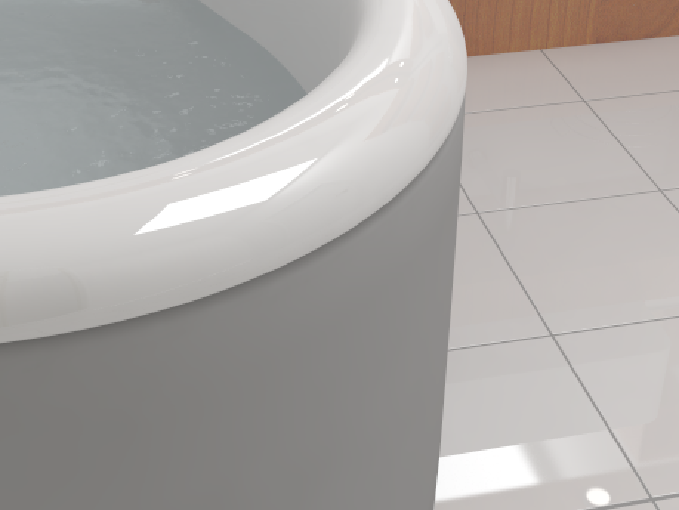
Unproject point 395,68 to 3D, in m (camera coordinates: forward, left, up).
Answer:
(1.22, -0.05, 0.17)

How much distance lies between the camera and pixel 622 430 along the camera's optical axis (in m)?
1.78

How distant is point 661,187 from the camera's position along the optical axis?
89.8 inches

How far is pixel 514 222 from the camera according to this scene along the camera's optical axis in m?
2.18

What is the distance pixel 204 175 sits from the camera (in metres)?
1.05

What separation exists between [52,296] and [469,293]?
1.12m

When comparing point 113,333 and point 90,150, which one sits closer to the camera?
point 113,333

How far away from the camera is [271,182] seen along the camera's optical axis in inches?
41.8

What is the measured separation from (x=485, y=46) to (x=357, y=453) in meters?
1.56

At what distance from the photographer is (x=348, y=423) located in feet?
4.08

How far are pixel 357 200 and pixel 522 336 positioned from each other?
882 millimetres

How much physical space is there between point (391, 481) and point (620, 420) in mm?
532

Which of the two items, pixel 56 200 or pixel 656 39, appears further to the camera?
pixel 656 39

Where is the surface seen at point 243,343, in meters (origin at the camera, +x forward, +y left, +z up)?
(1.08, 0.08, -0.07)

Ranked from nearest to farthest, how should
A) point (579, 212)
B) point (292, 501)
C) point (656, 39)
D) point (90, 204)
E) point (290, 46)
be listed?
point (90, 204), point (292, 501), point (290, 46), point (579, 212), point (656, 39)

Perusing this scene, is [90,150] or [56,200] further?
[90,150]

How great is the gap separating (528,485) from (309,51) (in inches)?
24.2

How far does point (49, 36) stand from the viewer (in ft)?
5.72

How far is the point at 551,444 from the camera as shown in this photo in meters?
1.75

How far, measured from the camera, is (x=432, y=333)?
1.37 meters

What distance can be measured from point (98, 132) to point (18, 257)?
22.8 inches

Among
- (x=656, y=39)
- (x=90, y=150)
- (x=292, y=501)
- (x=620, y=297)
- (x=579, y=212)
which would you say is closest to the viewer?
(x=292, y=501)

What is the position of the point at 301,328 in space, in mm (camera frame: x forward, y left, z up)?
(1122, 33, -62)
